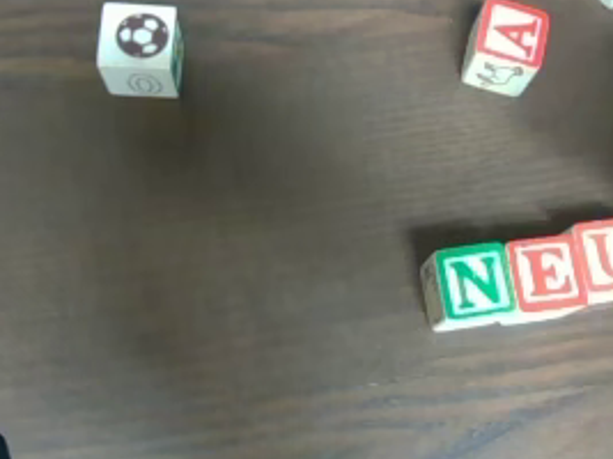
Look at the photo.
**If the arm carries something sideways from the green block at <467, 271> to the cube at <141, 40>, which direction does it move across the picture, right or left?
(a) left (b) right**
(a) left

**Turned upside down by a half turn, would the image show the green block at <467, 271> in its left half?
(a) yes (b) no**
(a) yes

